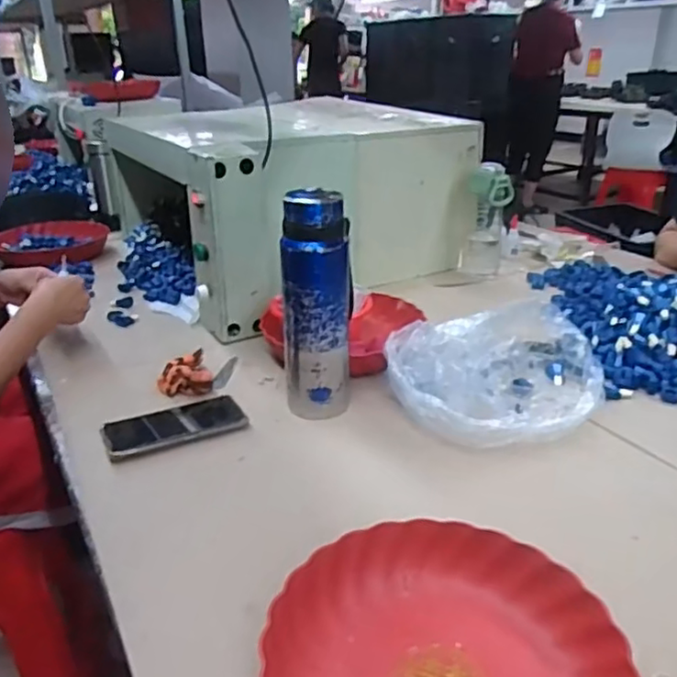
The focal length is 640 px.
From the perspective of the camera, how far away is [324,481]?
69.8cm

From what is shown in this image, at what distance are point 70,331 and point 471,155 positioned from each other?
0.790 metres

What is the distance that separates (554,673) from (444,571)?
0.113m

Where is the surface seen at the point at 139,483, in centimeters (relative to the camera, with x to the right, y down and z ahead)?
(-21.4, 15.7, 68.7)

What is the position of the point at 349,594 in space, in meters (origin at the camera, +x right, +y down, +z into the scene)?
(0.010, 0.213, 0.530)

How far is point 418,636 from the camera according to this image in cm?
50.0

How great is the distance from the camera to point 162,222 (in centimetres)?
144.1

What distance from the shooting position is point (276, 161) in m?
0.986

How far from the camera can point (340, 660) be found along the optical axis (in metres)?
0.469

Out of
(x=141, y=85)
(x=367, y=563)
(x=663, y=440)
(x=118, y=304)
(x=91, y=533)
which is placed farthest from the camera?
(x=141, y=85)

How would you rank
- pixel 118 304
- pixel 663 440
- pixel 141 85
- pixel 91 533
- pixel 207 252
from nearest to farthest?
1. pixel 91 533
2. pixel 663 440
3. pixel 207 252
4. pixel 118 304
5. pixel 141 85

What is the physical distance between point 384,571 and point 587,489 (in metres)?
0.243

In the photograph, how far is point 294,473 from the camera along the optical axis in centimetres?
70.6

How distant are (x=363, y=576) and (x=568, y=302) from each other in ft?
2.249

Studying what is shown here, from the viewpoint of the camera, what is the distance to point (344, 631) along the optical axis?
495mm

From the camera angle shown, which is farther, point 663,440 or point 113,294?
point 113,294

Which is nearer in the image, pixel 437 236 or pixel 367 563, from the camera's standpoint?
pixel 367 563

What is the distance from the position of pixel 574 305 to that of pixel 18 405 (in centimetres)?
95.0

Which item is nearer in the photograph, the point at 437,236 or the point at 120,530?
the point at 120,530

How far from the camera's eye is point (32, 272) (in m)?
1.034

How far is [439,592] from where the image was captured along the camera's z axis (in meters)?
0.534

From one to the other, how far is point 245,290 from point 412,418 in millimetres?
367

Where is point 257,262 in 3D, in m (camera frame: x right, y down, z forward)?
(-0.124, -0.115, 0.970)
